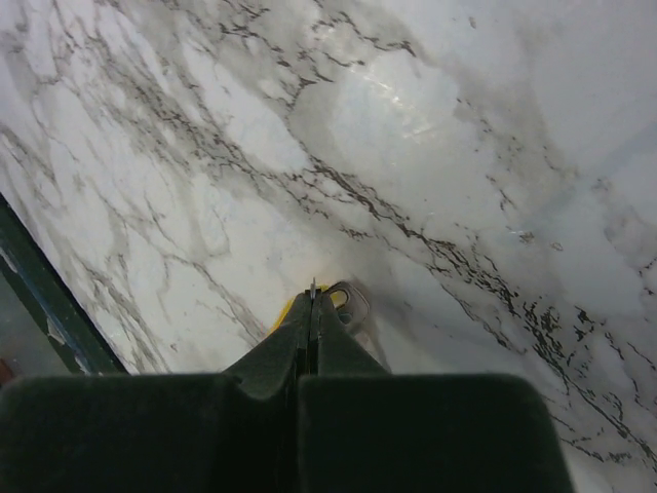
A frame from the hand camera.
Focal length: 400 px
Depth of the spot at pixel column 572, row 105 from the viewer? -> Relative to the camera, the spot at pixel column 572, row 105 sits at a depth of 9.7 cm.
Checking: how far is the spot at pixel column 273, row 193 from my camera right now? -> From the viewpoint of this photo, the spot at pixel column 273, row 193 is 16.8 cm away.
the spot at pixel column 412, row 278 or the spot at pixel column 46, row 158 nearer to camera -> From the camera's viewpoint, the closer of the spot at pixel column 412, row 278 and the spot at pixel column 46, row 158 is the spot at pixel column 412, row 278.
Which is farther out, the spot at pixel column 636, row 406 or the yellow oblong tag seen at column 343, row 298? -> Of the pair the spot at pixel column 636, row 406 and the yellow oblong tag seen at column 343, row 298, the one farther out is the yellow oblong tag seen at column 343, row 298.
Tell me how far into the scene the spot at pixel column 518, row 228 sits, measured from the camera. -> As far as I can tell, the spot at pixel column 518, row 228 is 11.5 cm from the camera.
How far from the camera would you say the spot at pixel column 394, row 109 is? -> As far as I can tell, the spot at pixel column 394, row 109 is 12.4 cm from the camera.
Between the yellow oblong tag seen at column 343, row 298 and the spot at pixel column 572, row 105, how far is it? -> As the crow flies, the spot at pixel column 572, row 105 to the yellow oblong tag seen at column 343, row 298 is 10.1 cm.
